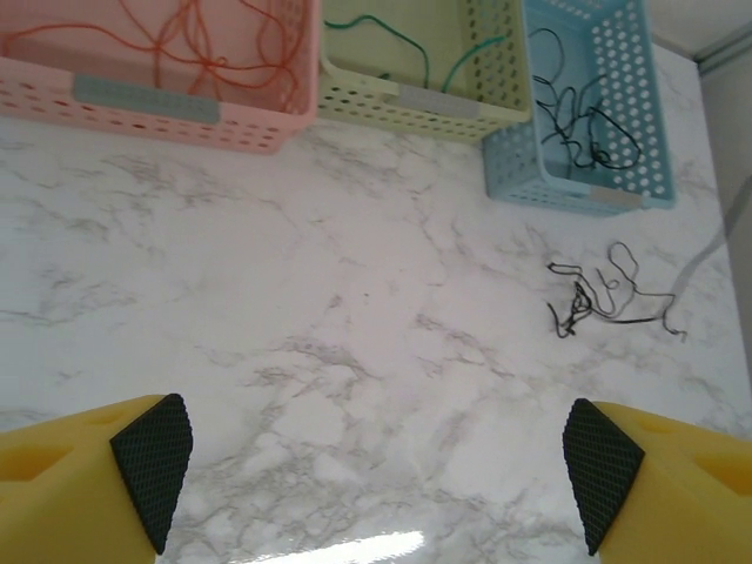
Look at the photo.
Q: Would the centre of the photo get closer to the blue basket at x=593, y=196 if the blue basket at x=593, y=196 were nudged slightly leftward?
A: Yes.
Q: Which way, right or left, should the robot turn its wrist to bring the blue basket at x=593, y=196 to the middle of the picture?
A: Right.
